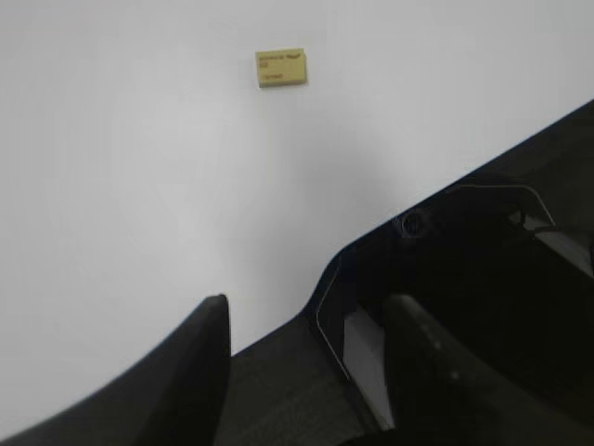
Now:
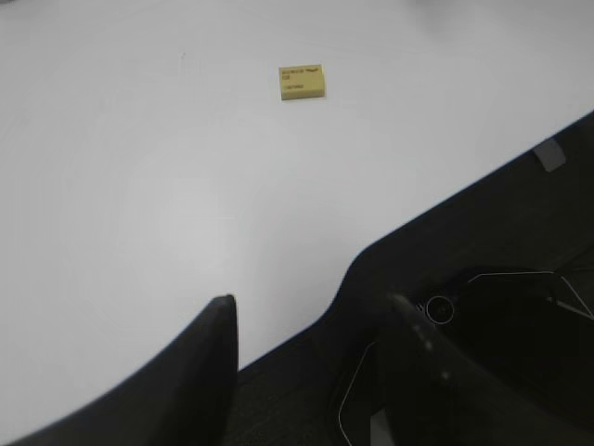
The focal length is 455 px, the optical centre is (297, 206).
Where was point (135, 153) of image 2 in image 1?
[106, 150]
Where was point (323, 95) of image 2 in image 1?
[305, 82]
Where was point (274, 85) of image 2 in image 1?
[250, 72]
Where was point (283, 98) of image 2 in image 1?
[261, 86]
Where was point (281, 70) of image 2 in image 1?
[259, 55]
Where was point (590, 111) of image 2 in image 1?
[583, 102]
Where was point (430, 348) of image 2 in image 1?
on the gripper
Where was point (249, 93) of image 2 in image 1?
[224, 79]
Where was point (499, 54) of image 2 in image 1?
[498, 33]
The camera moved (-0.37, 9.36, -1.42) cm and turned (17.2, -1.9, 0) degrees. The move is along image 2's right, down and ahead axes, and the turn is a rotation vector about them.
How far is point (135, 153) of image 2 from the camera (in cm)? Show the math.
Match in image 1: (106, 150)
Lens distortion: small
Corrected for the turn = (106, 150) rotated by (-17.2, 1.9, 0) degrees = (122, 288)
Shift in y = 288 - 153 = 135 px
Pixels from centre = 288 - 206 = 82 px
Depth = (focal length × move down - pixels from centre × move ahead) / shift = (455 × 9.36 - 82 × (-1.42)) / 135 = (4258.8 - (-116.44)) / 135 = 4375.24 / 135 = 32.4 cm
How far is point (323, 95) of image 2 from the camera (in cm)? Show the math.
Match in image 1: (305, 82)
Lens distortion: small
Corrected for the turn = (305, 82) rotated by (-17.2, 1.9, 0) degrees = (320, 221)
Shift in y = 221 - 95 = 126 px
Pixels from centre = 221 - 206 = 15 px
Depth = (focal length × move down - pixels from centre × move ahead) / shift = (455 × 9.36 - 15 × (-1.42)) / 126 = (4258.8 - (-21.3)) / 126 = 4280.1 / 126 = 34.0 cm
